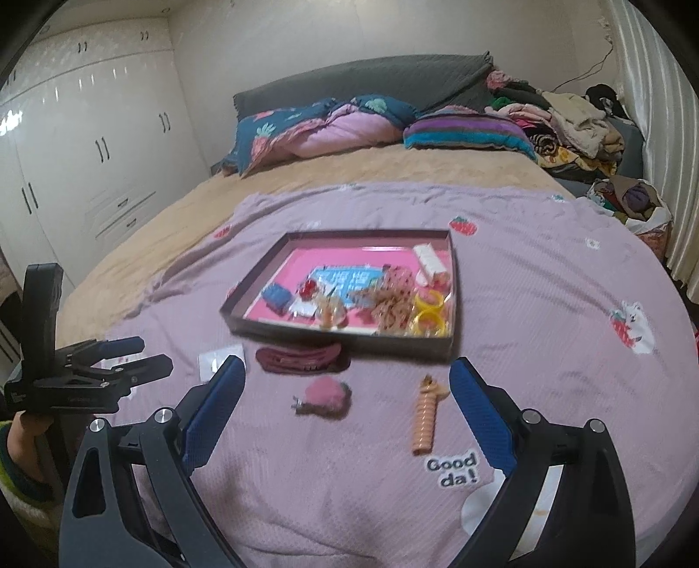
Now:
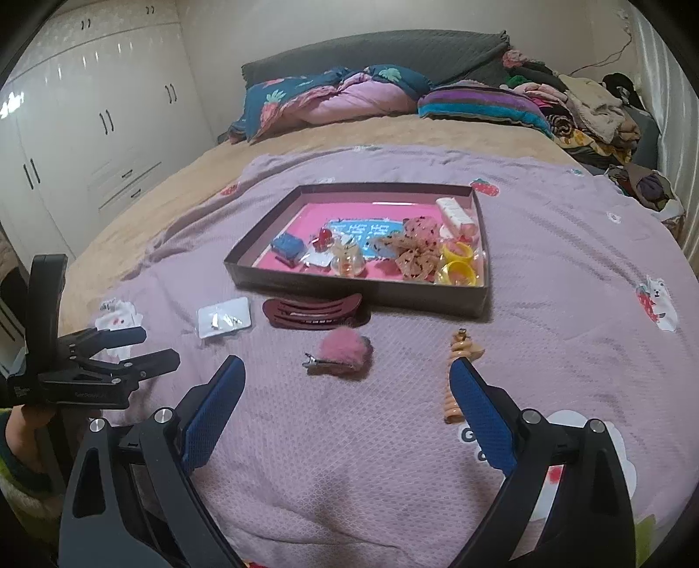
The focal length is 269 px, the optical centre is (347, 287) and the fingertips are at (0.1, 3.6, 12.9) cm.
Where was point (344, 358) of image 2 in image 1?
[326, 401]
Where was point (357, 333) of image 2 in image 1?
[337, 379]
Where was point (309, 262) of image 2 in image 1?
[296, 312]
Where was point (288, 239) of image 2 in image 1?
[277, 289]
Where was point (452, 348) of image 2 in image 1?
[421, 391]
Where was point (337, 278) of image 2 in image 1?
[320, 331]
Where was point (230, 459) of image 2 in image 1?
[231, 485]
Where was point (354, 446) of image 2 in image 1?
[336, 474]
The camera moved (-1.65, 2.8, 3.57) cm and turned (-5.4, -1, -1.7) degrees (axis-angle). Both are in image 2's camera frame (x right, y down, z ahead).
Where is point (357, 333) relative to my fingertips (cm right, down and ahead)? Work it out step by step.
In image 1: (337, 379)
Lens distortion: too large to triangulate
Depth by eye ≈ 22.1 cm
Right of the camera = (x − centre x) × depth / focal length = (357 − 347) × 22.1 / 269 = 0.8 cm
Down from the camera = (y − centre y) × depth / focal length = (333 − 287) × 22.1 / 269 = 3.8 cm
From the fingertips = (right, down, depth) − fingertips = (0.8, 3.8, 22.1) − (0.1, 3.6, 12.9) = (0.7, 0.2, 9.2) cm
Would closing now pinch that exact spot? no
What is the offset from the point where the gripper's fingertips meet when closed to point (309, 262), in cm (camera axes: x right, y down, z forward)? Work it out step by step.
In image 1: (296, 312)
Lens distortion: small
Without the rotation = (296, 312) rotated by (5.4, 1, 1.7) degrees = (301, 285)
Shift in y = 285 − 262 = 23 px
Pixels from centre = 285 − 287 = -2 px
Depth = (focal length × move down − pixels from centre × move ahead) / shift = (269 × 2.8 − (-2) × 3.57) / 23 = (753.2 − (-7.14)) / 23 = 760.34 / 23 = 33.1 cm
Right of the camera = (x − centre x) × depth / focal length = (309 − 347) × 33.1 / 269 = -4.7 cm
Down from the camera = (y − centre y) × depth / focal length = (262 − 287) × 33.1 / 269 = -3.1 cm
From the fingertips = (right, down, depth) − fingertips = (-4.7, -3.1, 33.1) − (0.1, 3.6, 12.9) = (-4.8, -6.7, 20.2) cm
Would closing now pinch that exact spot? no
